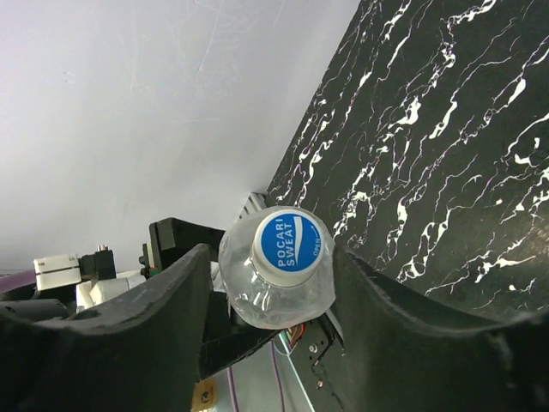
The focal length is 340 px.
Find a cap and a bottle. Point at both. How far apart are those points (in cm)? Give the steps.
Cap: pixel (288, 242), depth ≈ 13.6 cm
Bottle: pixel (275, 253), depth ≈ 13.5 cm
Difference in the image plane ≈ 0.7 cm
Depth difference = 13.6 - 13.5 = 0.1 cm
Total distance = sqrt(difference in the image plane^2 + depth difference^2) = sqrt(0.7^2 + 0.1^2) = 0.7 cm
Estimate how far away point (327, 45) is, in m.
0.632
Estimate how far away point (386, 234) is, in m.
0.478
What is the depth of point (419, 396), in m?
0.065
